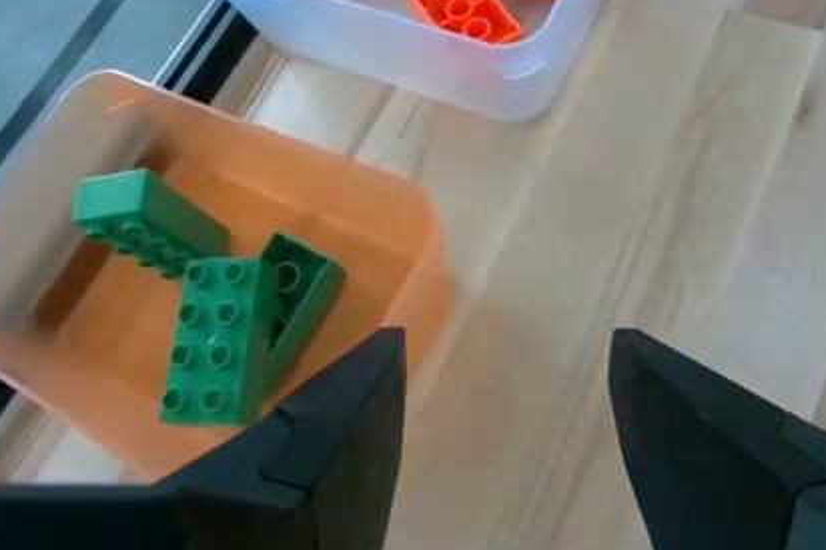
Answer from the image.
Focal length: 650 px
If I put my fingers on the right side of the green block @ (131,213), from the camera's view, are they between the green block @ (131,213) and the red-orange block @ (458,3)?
yes
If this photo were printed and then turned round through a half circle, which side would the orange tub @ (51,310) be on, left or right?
right
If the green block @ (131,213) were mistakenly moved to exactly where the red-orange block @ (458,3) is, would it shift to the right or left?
right
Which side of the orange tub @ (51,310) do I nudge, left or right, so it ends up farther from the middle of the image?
right
